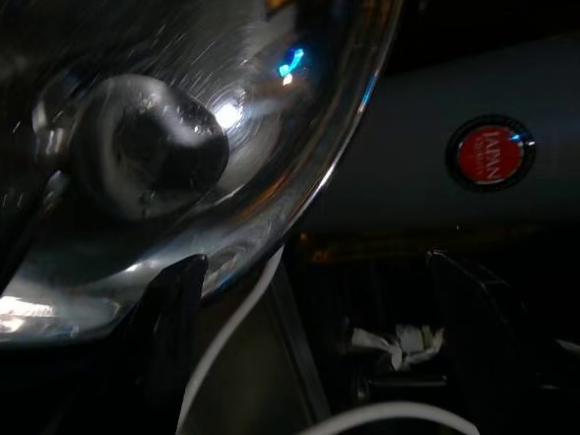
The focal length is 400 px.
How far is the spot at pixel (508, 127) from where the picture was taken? 22.0 centimetres
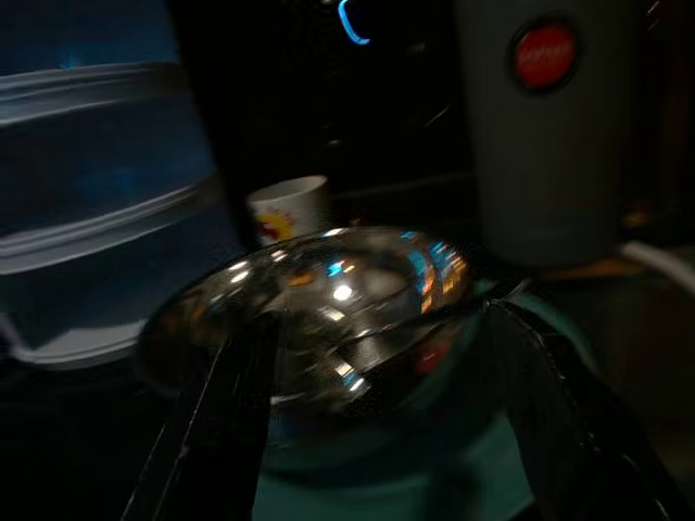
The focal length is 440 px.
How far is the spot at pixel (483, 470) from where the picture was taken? 17.3 centimetres
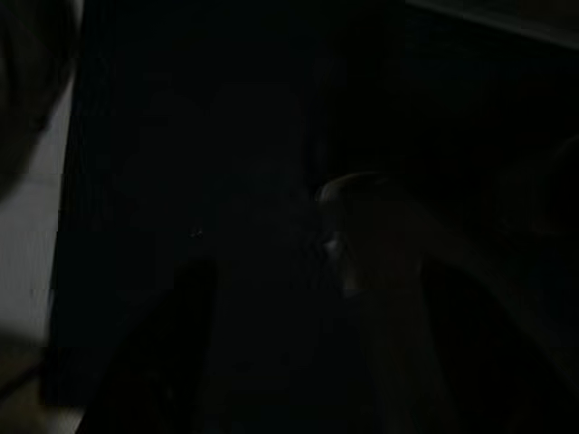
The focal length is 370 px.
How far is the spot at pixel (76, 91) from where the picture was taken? 45.0 centimetres
